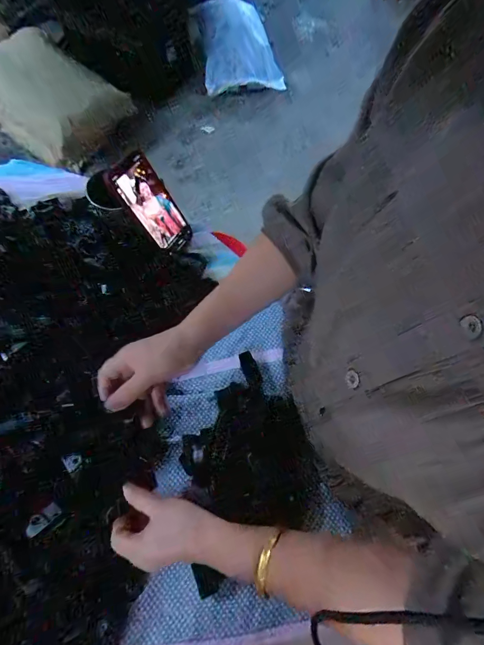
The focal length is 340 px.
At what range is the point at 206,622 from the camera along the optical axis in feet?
1.268

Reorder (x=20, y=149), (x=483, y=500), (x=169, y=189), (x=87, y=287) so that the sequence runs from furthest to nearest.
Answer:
(x=20, y=149) > (x=169, y=189) > (x=87, y=287) > (x=483, y=500)

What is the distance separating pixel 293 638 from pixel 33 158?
2.383 m

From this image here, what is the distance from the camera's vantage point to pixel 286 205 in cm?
36.4

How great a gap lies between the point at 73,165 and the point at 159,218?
1505 mm

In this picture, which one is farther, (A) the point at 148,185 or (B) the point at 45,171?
(B) the point at 45,171

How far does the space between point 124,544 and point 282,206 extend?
14.95 inches

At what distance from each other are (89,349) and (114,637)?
0.325 metres

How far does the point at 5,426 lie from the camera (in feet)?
1.229

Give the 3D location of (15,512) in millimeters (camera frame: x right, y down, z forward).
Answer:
(-238, 200, 355)

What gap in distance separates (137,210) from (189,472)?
1.244 feet

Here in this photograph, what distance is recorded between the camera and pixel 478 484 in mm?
168

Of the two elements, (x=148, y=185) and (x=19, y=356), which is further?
(x=148, y=185)

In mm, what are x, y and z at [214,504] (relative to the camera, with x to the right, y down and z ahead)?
(-33, 216, 399)

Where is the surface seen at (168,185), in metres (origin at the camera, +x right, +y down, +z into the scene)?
(-0.118, -0.222, 0.544)

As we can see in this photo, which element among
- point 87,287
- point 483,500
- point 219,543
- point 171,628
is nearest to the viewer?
point 483,500

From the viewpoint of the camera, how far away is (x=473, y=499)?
0.560 ft

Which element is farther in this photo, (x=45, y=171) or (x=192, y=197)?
(x=45, y=171)

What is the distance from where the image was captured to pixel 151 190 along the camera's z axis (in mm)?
521

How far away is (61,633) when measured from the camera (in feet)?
1.154

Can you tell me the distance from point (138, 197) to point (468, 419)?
49.0 cm

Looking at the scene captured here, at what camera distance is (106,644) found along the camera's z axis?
1.204ft

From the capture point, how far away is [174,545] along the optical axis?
320mm
